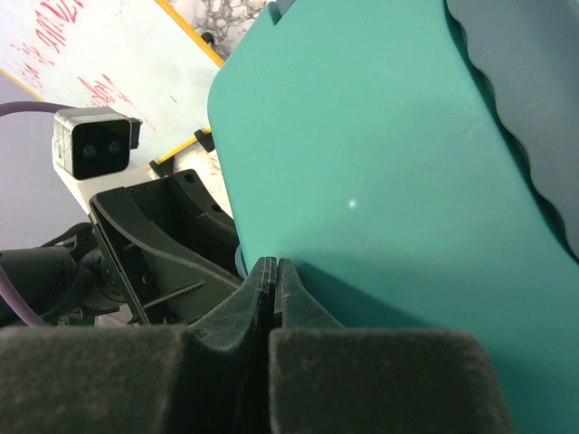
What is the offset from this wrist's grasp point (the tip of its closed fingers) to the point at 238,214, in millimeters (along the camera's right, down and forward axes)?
(-21, -22, 31)

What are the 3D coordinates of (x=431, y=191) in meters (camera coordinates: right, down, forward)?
(0.041, -0.008, 0.104)

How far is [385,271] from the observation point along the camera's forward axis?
0.117m

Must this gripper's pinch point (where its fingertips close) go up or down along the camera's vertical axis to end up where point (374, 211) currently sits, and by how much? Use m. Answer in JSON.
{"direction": "up", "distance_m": 0.022}

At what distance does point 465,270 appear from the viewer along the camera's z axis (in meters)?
0.099

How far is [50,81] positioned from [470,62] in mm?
572

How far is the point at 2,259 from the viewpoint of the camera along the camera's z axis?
0.793 ft

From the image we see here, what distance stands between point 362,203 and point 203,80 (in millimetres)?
316

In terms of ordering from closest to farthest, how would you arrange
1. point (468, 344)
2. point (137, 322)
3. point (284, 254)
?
point (468, 344) → point (284, 254) → point (137, 322)

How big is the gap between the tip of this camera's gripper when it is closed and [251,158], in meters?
0.054

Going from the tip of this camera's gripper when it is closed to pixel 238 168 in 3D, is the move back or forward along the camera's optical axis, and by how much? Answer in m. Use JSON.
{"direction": "forward", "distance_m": 0.028}

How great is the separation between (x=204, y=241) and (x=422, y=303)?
17.7 cm

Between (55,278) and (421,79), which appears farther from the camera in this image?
(55,278)

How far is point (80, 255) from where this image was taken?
29.6cm

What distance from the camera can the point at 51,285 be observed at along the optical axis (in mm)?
257

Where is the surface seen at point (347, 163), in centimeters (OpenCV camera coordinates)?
(2.0, -2.0, 12.7)

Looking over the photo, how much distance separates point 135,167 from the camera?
27.3cm

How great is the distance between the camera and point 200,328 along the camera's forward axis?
0.250 feet

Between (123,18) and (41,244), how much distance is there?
628 mm

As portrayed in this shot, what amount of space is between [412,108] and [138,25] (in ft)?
1.123

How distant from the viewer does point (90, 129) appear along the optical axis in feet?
0.743

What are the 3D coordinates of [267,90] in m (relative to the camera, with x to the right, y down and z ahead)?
(-0.011, -0.057, 0.157)

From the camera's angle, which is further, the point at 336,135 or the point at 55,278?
the point at 55,278

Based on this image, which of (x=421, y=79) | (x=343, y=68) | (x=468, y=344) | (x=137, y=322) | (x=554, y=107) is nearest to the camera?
(x=468, y=344)

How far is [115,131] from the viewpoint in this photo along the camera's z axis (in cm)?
24.1

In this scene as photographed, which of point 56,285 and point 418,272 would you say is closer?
point 418,272
